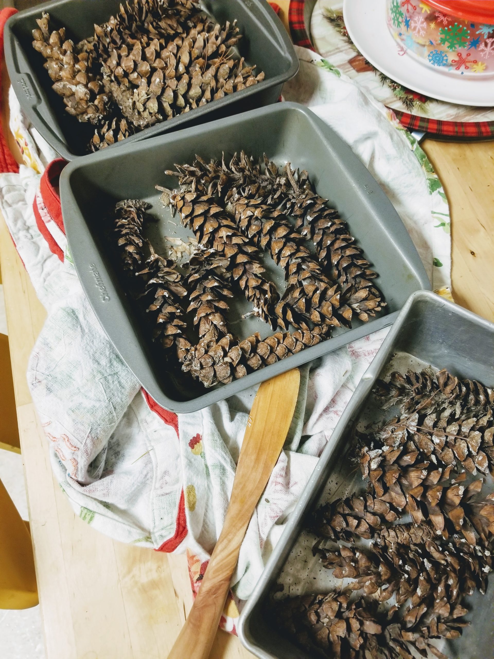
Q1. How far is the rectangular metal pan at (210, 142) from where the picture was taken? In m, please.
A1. 0.383 m

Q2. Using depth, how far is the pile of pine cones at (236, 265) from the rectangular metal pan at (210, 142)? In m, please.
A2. 0.088 m

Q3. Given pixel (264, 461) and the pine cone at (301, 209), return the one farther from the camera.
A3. The pine cone at (301, 209)

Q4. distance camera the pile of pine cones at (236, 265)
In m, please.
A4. 0.366 m

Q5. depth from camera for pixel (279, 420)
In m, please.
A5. 0.329 m

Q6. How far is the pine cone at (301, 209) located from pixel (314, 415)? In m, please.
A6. 0.139 m

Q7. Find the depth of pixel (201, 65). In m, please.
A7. 0.403 m

